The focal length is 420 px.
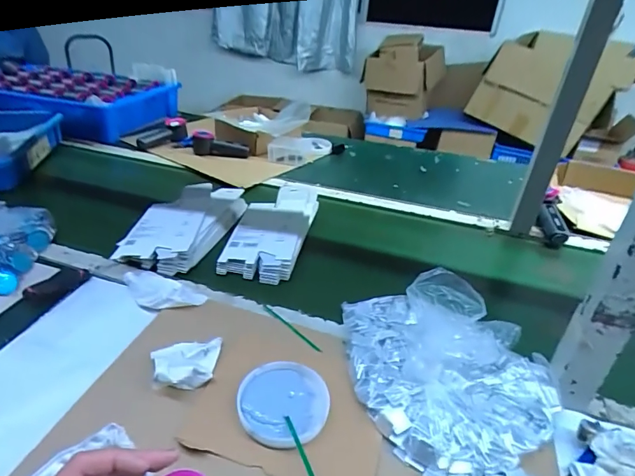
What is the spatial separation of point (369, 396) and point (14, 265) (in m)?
0.573

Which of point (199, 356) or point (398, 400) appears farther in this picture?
point (199, 356)

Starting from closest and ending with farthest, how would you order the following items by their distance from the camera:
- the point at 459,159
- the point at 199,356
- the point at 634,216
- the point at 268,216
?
1. the point at 634,216
2. the point at 199,356
3. the point at 268,216
4. the point at 459,159

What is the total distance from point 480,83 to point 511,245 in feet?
5.687

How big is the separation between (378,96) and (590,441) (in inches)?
92.17

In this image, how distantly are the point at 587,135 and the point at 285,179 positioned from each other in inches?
83.75

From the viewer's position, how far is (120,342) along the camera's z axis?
553 millimetres

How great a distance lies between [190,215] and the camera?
770 mm

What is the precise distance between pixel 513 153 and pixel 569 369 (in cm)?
232.2

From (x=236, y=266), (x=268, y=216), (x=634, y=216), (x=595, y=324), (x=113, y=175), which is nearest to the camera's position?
(x=634, y=216)

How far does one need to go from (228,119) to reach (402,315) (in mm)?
867

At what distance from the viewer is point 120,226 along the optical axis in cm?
83.6

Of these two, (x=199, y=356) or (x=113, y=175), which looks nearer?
(x=199, y=356)

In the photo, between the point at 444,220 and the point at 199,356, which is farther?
the point at 444,220

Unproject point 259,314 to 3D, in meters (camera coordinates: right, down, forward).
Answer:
(-0.085, 0.111, 0.610)

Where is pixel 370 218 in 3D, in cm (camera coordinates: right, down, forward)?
(11.8, -4.4, 95.3)

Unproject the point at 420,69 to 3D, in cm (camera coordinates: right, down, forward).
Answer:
(56.7, -92.9, 233.7)

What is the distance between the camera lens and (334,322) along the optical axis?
1.981 ft

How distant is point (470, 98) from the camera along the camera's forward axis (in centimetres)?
244.1

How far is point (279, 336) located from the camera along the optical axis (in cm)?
57.0

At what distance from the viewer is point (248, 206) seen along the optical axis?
0.881 meters

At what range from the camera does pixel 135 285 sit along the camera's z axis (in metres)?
0.618

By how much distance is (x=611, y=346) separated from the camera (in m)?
0.451
